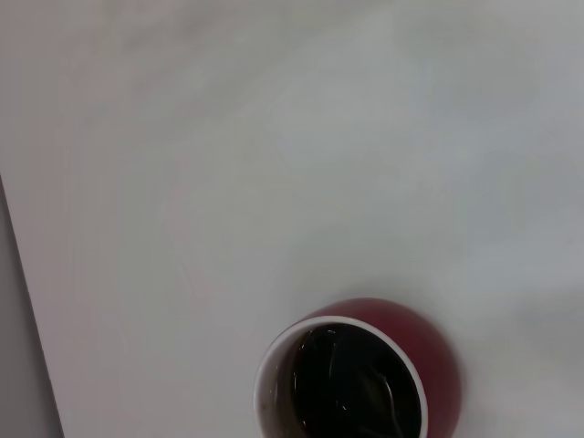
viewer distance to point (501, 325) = 0.297 meters
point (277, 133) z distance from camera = 0.364 meters
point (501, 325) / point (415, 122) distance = 0.123 meters
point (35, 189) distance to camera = 0.448 meters
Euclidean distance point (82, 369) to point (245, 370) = 0.133 meters
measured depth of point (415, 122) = 0.328 meters
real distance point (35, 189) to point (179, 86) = 0.151 meters
